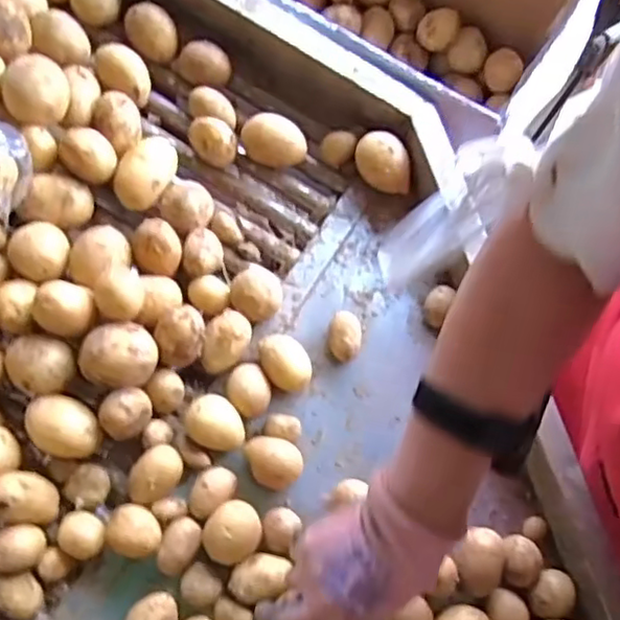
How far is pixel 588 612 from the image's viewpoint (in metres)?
0.486

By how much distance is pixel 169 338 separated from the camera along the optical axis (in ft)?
1.708

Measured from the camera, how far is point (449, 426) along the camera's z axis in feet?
1.274

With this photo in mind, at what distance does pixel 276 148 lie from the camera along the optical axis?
0.626 meters

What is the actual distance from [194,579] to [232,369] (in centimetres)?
17.1

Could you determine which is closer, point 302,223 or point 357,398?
point 357,398

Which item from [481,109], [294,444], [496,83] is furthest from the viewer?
[496,83]

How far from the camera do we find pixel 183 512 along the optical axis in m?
0.504

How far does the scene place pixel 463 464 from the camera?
39.2cm

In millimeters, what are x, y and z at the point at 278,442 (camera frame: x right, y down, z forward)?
(-25, 108, 519)

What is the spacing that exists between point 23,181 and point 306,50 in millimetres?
273

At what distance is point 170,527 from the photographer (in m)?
0.493

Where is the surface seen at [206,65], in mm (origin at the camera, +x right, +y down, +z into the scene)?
(-95, -219, 641)

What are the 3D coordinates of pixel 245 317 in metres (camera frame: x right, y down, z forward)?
(-0.055, 0.009, 0.558)

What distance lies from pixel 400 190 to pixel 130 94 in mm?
261

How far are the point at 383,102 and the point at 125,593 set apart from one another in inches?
18.54

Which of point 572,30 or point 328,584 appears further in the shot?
point 572,30

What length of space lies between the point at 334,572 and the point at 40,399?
0.265 m

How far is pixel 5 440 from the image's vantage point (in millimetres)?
501

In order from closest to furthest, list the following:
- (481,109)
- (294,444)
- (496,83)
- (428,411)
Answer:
(428,411) → (294,444) → (481,109) → (496,83)

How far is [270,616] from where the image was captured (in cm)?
44.2

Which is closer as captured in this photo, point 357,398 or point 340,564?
point 340,564

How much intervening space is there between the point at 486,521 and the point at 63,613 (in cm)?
34.9
